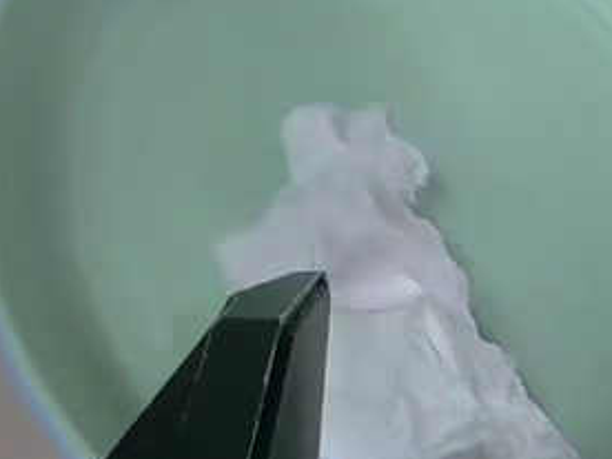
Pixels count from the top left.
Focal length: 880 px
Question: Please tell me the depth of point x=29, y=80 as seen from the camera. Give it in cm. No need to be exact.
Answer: 17 cm

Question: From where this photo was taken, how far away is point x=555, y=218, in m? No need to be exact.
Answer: 0.21 m

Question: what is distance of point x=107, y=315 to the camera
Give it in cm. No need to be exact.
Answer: 17 cm

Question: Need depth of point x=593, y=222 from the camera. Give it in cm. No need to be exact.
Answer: 22 cm

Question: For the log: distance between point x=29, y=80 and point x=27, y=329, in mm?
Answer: 51 mm

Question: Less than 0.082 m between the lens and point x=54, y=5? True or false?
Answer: False

